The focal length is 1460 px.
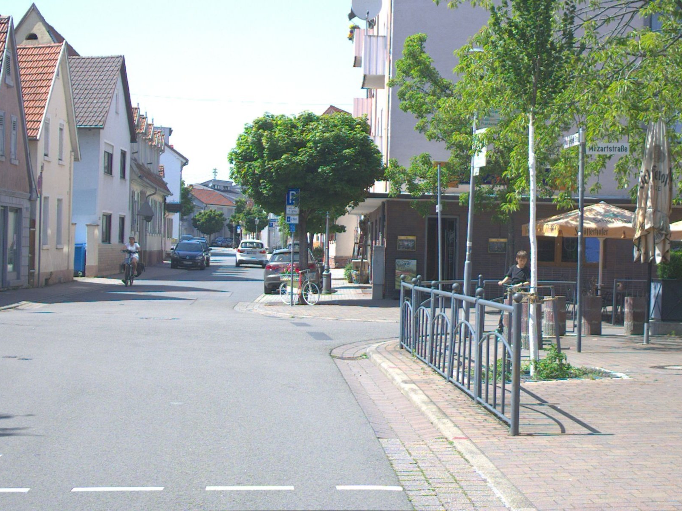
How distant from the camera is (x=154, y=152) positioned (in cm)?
7416

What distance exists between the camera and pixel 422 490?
8.55 meters

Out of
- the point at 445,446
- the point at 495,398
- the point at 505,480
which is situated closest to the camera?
the point at 505,480

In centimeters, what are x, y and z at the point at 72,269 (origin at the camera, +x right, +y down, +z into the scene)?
(-895, 48, 4850)

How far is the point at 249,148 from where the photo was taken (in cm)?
3876

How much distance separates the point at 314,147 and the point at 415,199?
4231 millimetres

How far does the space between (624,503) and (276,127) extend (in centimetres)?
3078

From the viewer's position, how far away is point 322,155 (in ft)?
122

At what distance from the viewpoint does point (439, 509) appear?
26.1 feet

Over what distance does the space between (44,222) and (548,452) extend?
35675 mm

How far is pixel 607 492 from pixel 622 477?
1.95ft

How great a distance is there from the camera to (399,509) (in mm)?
7913

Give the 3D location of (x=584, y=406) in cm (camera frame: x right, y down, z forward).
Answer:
(213, 131, 1280)

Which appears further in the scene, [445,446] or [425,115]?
[425,115]

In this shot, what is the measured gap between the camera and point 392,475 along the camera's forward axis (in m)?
9.16

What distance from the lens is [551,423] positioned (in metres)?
11.5

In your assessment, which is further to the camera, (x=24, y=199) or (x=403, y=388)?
(x=24, y=199)

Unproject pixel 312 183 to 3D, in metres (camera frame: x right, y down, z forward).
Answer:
(-0.74, -1.84, 37.39)

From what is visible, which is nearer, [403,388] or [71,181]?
[403,388]

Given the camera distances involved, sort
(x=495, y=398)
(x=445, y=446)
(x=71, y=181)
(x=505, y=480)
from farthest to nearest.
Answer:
(x=71, y=181) → (x=495, y=398) → (x=445, y=446) → (x=505, y=480)

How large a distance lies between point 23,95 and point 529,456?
1311 inches

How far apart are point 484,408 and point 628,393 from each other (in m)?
1.85

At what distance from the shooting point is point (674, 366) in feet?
56.2
